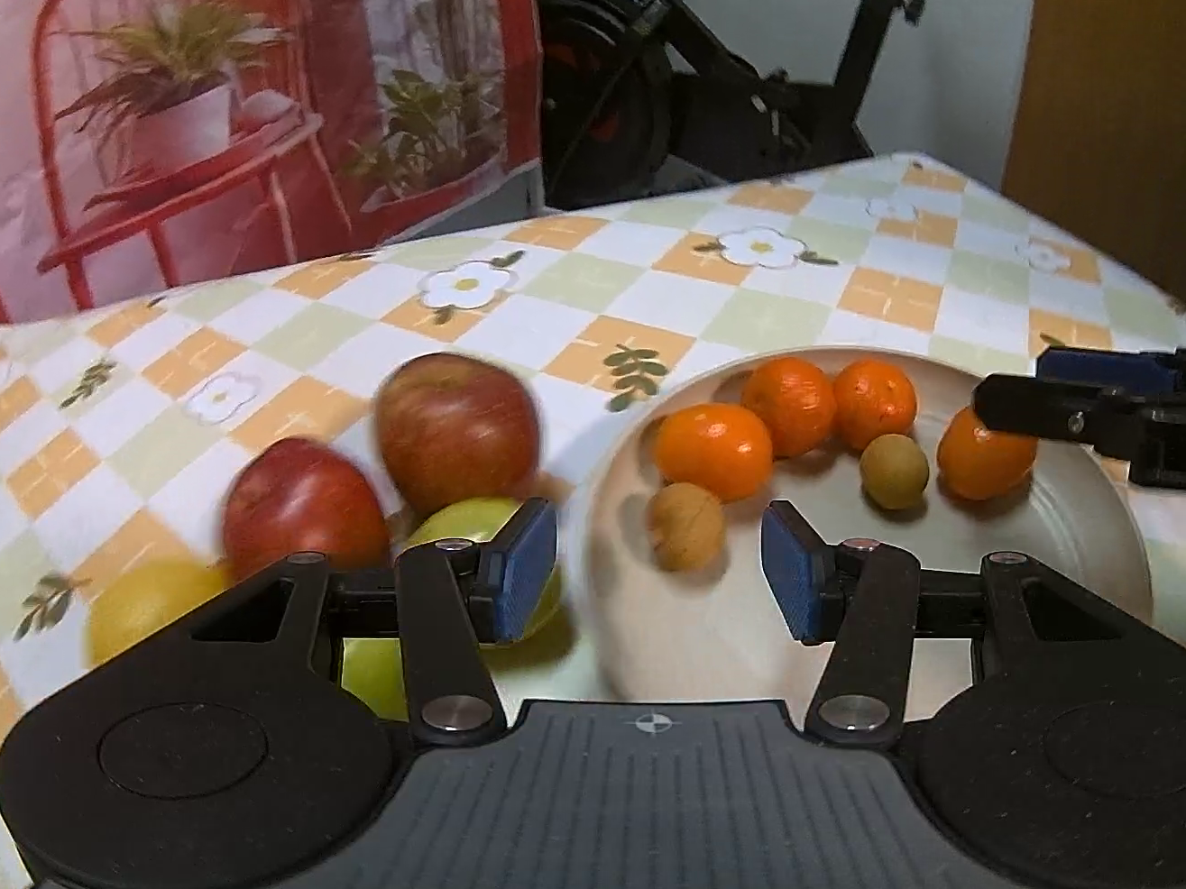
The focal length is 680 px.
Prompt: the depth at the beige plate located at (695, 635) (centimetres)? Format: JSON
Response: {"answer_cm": 20.1}

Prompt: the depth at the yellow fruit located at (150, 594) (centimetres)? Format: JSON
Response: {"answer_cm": 14.8}

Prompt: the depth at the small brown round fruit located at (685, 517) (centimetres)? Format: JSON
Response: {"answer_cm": 21.4}

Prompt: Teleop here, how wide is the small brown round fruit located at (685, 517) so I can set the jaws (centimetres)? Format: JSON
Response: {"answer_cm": 2.5}

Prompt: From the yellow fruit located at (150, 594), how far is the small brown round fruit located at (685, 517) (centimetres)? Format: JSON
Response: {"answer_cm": 17.3}

